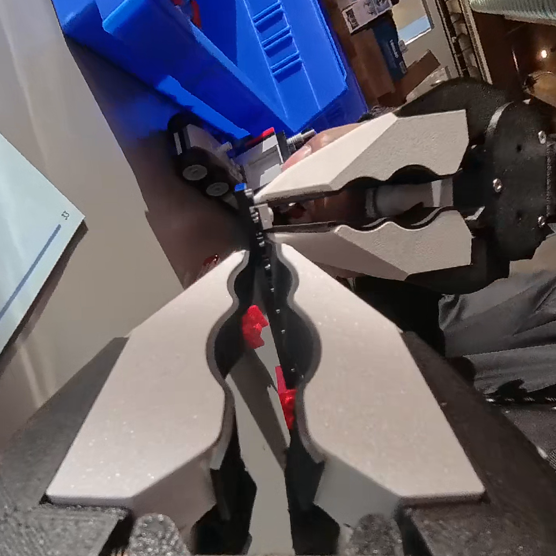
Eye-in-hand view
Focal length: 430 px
Estimate how far from the lens the spot at pixel (490, 187) is. (in m)
Answer: 0.197
Compared to the spot at pixel (370, 421), how much farther from the lens is the spot at pixel (318, 298), in m?
Answer: 0.033
I want to know how far the spot at pixel (293, 219) is from the camera. (in m)
Answer: 0.239
How far from the camera would you say the spot at pixel (230, 199) is, in m?
Answer: 0.297
For the log: distance between the spot at pixel (82, 466) and the spot at pixel (318, 298), in m?
Answer: 0.064
How far from the camera would you say the spot at pixel (82, 466) is, in m?
Answer: 0.066
How far back from the lens is the spot at pixel (233, 480), in m?
Answer: 0.192
